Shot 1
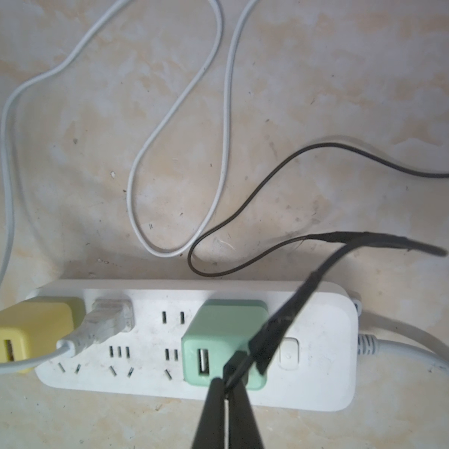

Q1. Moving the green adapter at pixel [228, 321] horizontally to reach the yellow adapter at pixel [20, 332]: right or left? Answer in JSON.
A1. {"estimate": "left"}

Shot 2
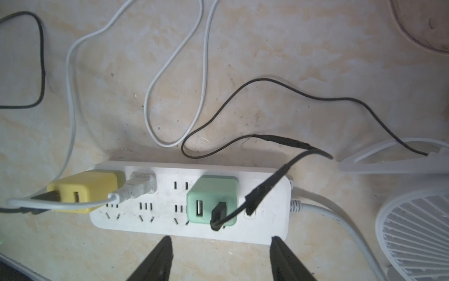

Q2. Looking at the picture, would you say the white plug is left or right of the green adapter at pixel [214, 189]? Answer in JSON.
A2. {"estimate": "left"}

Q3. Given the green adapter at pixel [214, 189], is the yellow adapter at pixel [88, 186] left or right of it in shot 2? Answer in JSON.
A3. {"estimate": "left"}

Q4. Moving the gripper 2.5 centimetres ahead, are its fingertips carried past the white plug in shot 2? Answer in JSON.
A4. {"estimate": false}

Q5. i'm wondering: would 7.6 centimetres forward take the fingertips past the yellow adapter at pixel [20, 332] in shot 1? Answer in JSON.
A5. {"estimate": true}

